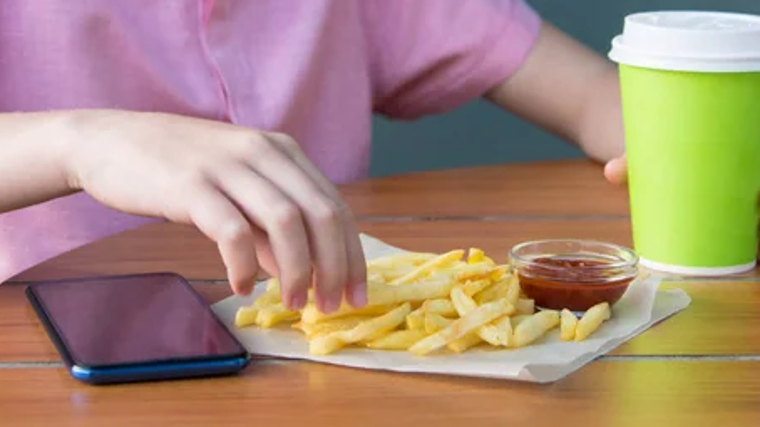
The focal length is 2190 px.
Of the two, the white parchment paper near (474, 362) and point (660, 188), which is closest to the camera? The white parchment paper near (474, 362) is nearer.
For this image, determine the depth of the green paper cup near (698, 133). Somewhere near 108.6 cm.
distance camera point (394, 310) It's roughly 97.5 cm from the lens.
Looking at this photo, what's the depth of the white plastic cup lid near (703, 42)? Looks like 106.5 cm.
Identify whichever of point (292, 349) and point (476, 24) lies farther from the camera. That's point (476, 24).
